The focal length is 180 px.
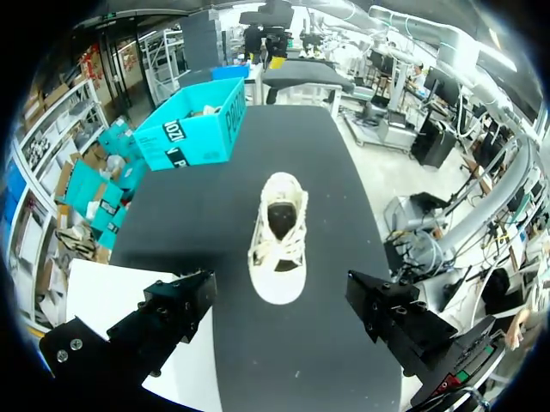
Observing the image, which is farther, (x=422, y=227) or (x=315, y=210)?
(x=422, y=227)

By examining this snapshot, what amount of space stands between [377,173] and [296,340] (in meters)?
1.73

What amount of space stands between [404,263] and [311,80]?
145.3 cm

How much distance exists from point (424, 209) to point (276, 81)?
1.38 metres

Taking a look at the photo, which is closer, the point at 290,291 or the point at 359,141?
the point at 290,291

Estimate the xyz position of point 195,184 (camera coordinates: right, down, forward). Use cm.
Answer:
(-22.6, -7.3, 44.3)

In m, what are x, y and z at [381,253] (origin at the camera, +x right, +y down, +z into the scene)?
(0.223, 0.093, 0.348)

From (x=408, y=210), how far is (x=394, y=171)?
35.99 inches

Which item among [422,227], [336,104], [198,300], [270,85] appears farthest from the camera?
[336,104]

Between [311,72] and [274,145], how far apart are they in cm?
135.7

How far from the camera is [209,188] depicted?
435mm

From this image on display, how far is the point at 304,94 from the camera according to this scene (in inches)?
49.32

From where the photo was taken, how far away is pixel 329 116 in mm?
699

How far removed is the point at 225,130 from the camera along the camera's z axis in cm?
44.5

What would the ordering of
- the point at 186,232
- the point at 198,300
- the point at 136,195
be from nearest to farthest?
the point at 198,300 → the point at 186,232 → the point at 136,195

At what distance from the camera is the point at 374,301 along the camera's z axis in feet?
0.23

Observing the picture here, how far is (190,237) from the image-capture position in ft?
1.17

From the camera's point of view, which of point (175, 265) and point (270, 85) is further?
point (270, 85)

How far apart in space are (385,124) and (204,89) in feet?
6.06

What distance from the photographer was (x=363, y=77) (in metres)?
2.71

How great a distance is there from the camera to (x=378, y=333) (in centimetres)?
6.1

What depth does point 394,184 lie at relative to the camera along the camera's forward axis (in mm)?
1513

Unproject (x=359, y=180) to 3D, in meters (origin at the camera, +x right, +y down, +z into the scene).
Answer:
(0.222, -0.087, 0.472)
